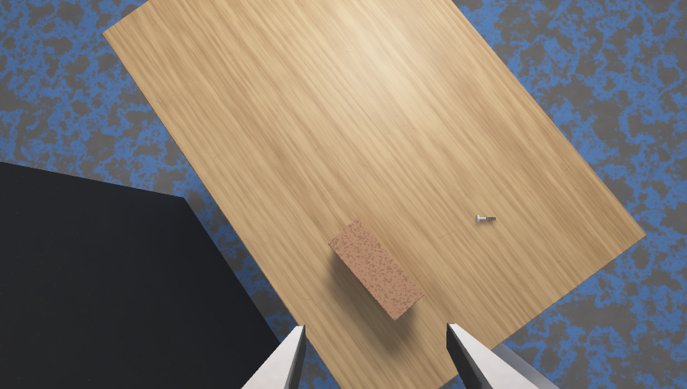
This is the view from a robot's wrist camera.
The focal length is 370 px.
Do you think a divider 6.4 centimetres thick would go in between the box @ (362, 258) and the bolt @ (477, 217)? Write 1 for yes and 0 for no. 1
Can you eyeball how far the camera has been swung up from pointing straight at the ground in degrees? 7°.
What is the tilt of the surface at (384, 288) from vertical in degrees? 90°.
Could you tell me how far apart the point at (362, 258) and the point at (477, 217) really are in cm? 20.1 centimetres.
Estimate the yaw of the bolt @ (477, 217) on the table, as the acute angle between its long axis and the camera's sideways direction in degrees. 1°.
